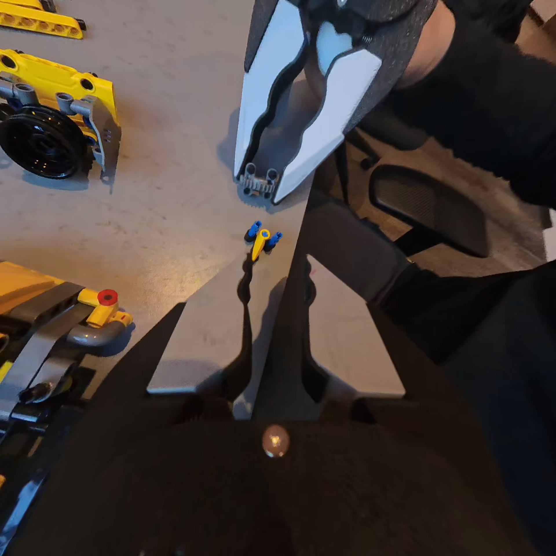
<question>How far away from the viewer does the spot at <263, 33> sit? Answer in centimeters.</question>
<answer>14.2 cm.</answer>
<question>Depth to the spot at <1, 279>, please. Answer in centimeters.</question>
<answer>8.5 cm.</answer>
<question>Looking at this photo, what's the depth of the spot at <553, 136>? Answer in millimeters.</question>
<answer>233 mm.</answer>
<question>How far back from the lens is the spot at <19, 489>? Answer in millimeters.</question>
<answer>91 mm.</answer>
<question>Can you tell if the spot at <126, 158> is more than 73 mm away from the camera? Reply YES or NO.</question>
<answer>YES.</answer>
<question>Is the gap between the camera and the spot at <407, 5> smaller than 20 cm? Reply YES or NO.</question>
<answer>YES.</answer>
